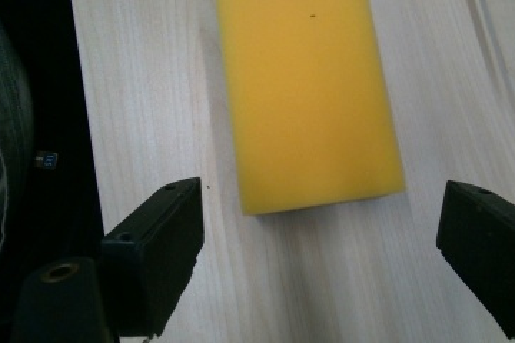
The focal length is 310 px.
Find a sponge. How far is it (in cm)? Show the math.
Position in the image: (309, 100)
Endpoints: (230, 108), (385, 89)
Size in pixels = √((385 - 230)² + (108 - 89)²) = 156 px
True size ≈ 6.8 cm
Depth = focal length × true size / size in pixels = 310 × 6.8 / 156 = 13.5 cm
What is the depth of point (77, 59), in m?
0.272
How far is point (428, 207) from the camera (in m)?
0.163
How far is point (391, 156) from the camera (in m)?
0.132
